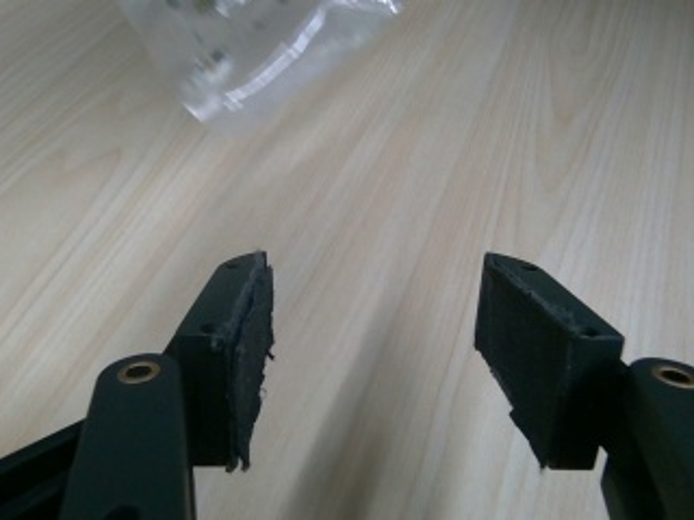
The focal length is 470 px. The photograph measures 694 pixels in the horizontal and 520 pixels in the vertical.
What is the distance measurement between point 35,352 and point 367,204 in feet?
0.414

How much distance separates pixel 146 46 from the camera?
22.7cm

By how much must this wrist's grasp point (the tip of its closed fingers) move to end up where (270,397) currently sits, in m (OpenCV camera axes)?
(-0.031, 0.037, 0.033)

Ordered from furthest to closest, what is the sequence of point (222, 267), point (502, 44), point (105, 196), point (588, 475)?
point (502, 44), point (105, 196), point (588, 475), point (222, 267)

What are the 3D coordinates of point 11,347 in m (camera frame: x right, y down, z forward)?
(-0.110, 0.029, 0.149)

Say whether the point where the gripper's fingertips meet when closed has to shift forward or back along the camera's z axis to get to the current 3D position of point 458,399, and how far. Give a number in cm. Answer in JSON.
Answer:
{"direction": "forward", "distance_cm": 3.6}

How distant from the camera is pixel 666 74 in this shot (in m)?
0.234

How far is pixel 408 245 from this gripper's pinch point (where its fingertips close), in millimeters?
66

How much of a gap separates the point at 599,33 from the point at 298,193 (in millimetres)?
188

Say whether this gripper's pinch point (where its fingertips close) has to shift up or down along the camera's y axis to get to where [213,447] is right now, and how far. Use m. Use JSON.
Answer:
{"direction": "down", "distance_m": 0.024}

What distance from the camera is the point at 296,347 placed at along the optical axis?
6.07 inches

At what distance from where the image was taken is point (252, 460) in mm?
136

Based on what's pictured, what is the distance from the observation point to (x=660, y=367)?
0.231ft

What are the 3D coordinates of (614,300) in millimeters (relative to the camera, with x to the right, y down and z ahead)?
(95, 14, 169)

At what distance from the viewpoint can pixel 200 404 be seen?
0.241 ft

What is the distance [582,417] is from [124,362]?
71 millimetres

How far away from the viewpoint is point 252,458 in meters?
0.137

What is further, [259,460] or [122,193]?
[122,193]

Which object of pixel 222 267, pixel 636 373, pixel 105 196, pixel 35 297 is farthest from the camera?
pixel 105 196

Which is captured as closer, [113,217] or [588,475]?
[588,475]

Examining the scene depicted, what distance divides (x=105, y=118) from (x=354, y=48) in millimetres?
122

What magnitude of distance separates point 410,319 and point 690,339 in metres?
0.096

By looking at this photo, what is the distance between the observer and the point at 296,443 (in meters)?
0.139

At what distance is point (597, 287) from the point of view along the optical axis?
0.171 meters

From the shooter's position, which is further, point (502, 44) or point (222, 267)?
point (502, 44)

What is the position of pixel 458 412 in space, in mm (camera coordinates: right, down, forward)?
(34, 47, 146)

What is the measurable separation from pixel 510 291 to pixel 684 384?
0.100 feet
